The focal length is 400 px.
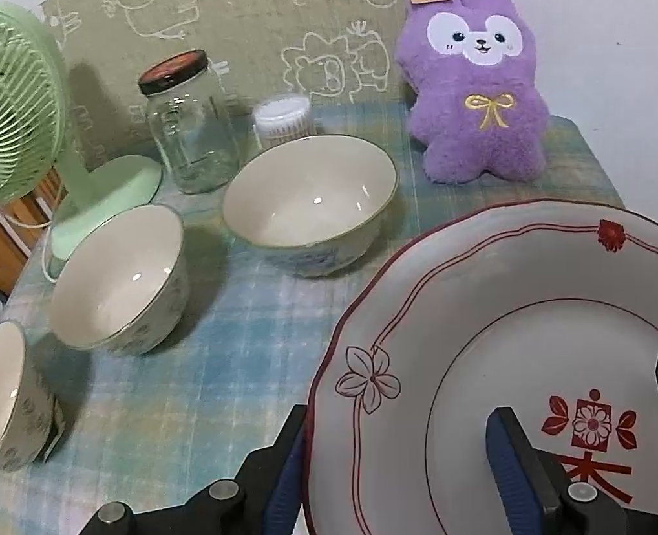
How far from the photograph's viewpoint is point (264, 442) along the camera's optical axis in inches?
8.98

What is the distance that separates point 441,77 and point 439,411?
295 millimetres

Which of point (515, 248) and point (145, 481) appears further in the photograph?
point (145, 481)

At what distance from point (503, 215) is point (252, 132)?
15.52 inches

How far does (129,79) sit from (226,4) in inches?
6.52

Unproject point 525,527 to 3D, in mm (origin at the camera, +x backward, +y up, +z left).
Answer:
(-64, -55, -40)

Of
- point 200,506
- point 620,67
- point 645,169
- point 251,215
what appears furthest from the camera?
point 645,169

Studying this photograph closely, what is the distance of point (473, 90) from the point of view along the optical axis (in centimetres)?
30.2

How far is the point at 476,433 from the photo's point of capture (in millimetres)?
115

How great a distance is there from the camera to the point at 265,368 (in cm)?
26.2

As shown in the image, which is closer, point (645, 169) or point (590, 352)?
point (590, 352)

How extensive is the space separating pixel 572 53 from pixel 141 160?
1.773 feet

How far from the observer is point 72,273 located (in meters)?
0.27

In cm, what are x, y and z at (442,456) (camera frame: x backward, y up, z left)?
(-11.1, -5.9, -3.4)

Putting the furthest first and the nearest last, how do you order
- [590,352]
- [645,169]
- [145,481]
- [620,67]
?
[645,169], [620,67], [145,481], [590,352]

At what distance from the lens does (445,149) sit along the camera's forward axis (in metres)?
0.33

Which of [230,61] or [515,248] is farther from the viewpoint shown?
[230,61]

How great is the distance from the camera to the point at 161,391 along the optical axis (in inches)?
10.40

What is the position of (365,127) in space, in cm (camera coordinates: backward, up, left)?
(-42.9, 15.9, -3.6)

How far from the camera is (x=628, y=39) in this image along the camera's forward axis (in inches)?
12.57

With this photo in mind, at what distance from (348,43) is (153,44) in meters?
0.24

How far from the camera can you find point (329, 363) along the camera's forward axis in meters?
0.11

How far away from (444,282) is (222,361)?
19.5 cm
